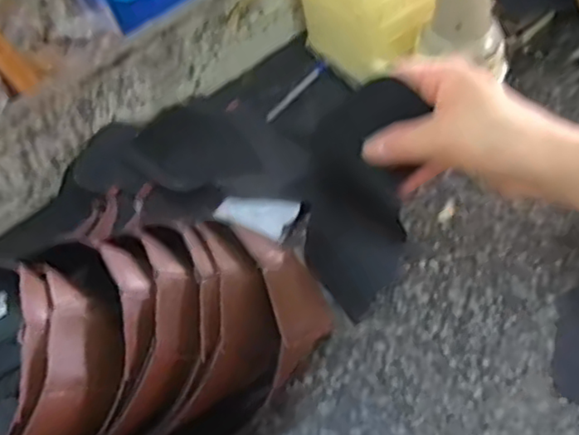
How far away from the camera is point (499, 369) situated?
429 mm

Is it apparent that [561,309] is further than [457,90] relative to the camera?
Yes

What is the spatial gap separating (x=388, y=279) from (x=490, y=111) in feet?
0.523

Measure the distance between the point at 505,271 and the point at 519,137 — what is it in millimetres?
143

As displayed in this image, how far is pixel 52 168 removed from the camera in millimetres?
581

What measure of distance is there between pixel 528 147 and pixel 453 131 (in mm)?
44

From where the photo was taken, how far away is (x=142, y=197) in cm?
54.5

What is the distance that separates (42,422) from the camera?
368mm

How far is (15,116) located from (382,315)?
0.324 m

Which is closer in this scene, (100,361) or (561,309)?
(100,361)

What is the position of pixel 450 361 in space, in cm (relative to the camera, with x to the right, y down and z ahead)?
(11.5, 10.3, 43.8)

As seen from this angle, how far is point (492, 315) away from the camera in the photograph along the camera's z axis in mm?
453

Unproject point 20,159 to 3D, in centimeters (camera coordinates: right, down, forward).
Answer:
(-21.5, -4.3, 55.6)

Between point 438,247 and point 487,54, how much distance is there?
158mm

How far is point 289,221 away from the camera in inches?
20.38

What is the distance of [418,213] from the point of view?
51.2 cm

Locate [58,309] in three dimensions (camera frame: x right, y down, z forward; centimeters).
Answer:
(-13.9, 5.8, 40.4)

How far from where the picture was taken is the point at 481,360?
435mm

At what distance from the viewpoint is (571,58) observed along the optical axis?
0.583 m

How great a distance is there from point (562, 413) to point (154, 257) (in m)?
0.292
